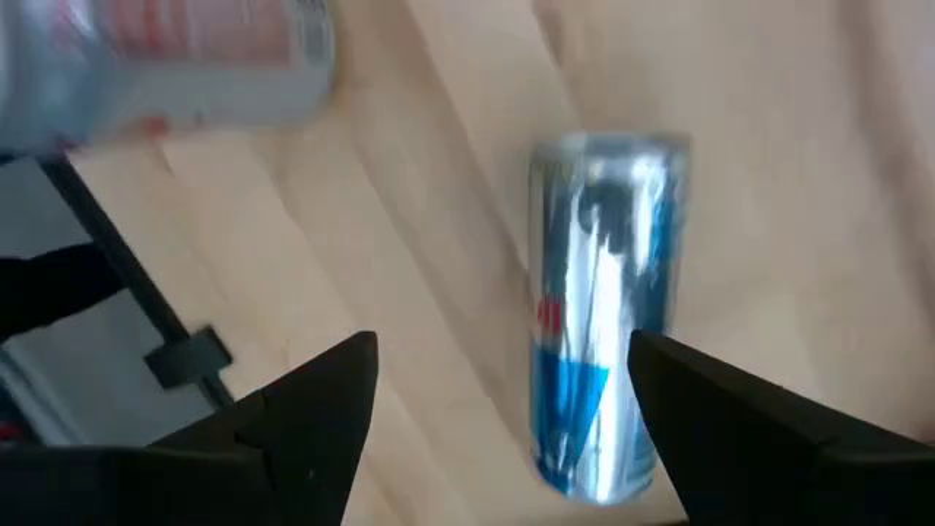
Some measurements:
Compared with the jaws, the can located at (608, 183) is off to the right.
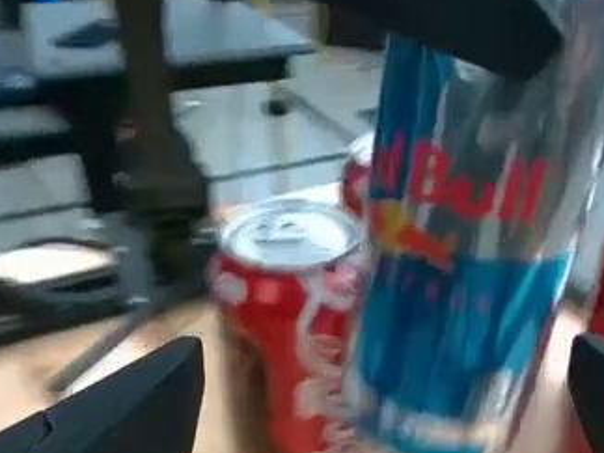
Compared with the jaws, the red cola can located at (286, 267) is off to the left.
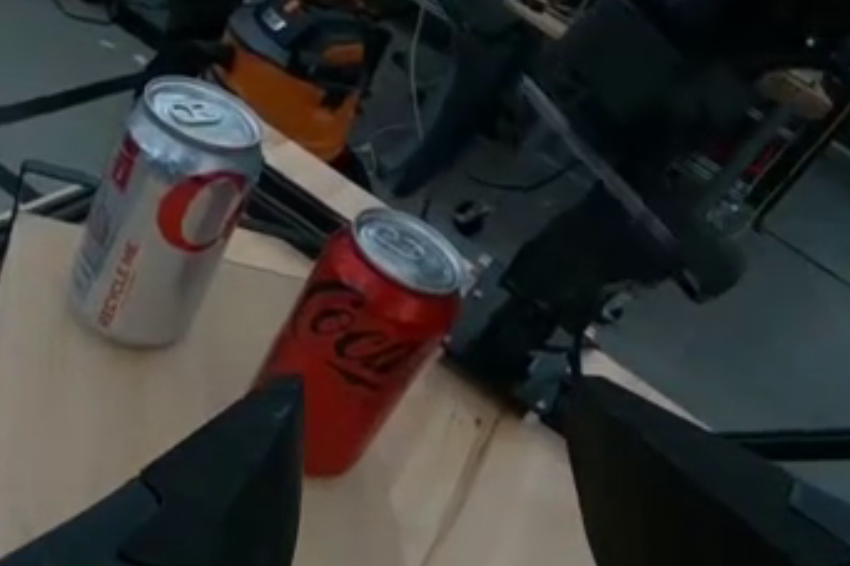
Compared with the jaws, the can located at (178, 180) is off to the left.
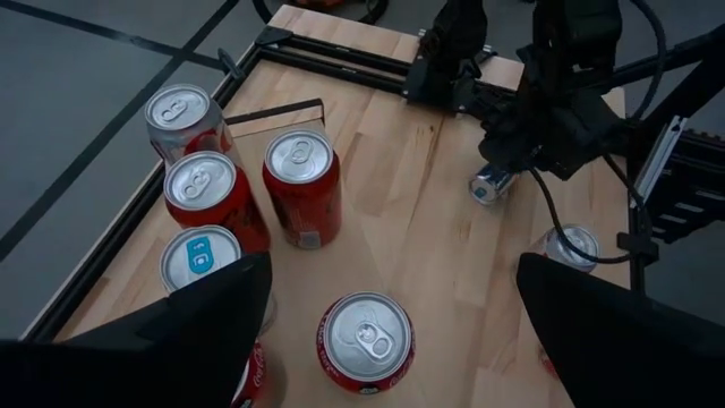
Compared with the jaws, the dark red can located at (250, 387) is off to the left.
